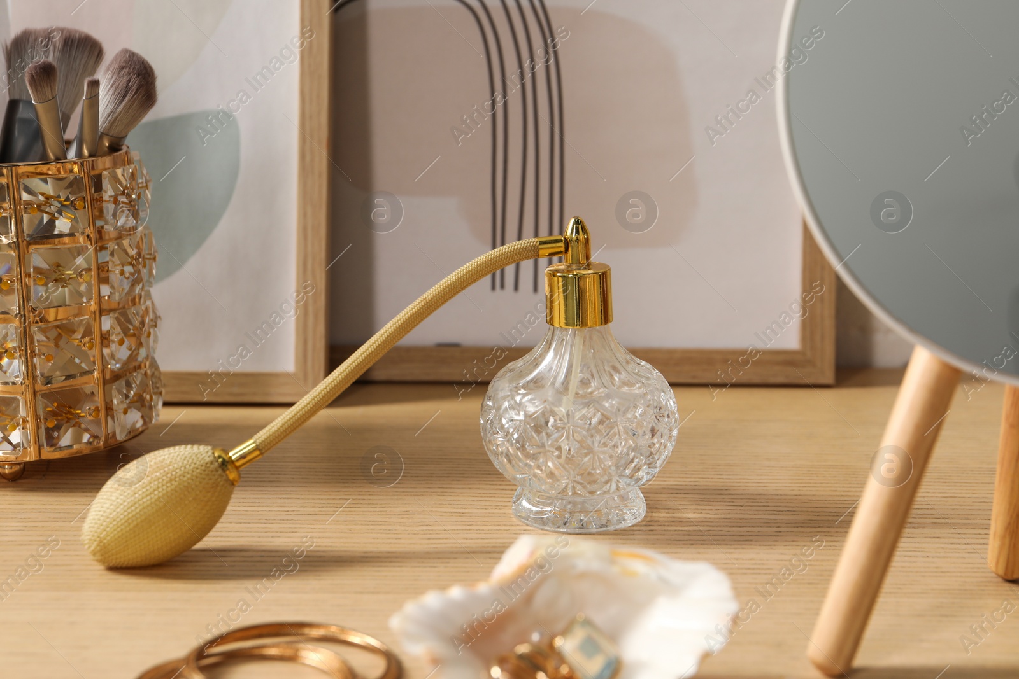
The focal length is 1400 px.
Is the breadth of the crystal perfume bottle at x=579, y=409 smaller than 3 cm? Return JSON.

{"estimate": false}

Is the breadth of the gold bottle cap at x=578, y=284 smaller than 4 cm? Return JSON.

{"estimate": true}

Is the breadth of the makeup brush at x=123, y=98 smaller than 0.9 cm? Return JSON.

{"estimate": false}

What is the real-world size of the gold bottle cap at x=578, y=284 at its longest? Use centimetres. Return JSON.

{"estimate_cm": 3.6}

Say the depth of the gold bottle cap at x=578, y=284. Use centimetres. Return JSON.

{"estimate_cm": 45.2}

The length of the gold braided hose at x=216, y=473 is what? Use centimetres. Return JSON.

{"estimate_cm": 17.5}

